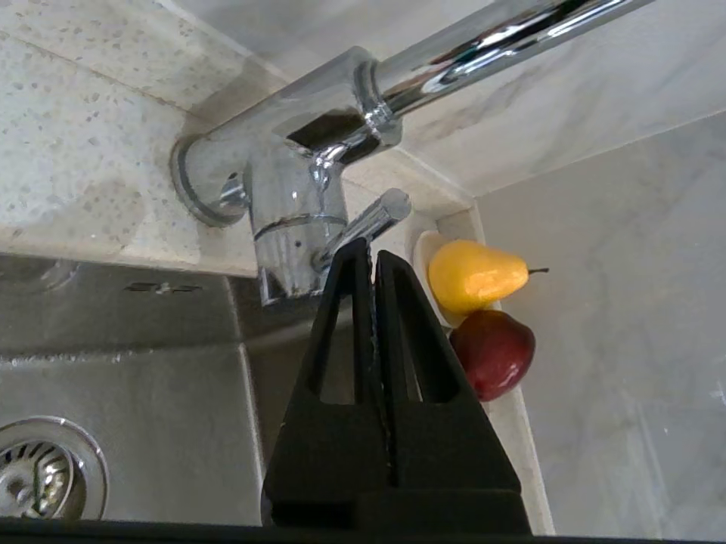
Tell me how far into the scene the spot at pixel x=675, y=175 sits, measured from the camera. In cm, please. Just the number.
50.7
Compute the depth of the spot at pixel x=50, y=193 in camera coordinates. In cm, please. Just the number.
18.9
What distance separates the spot at pixel x=441, y=27 from the camera, in cm? Just the number.
28.6
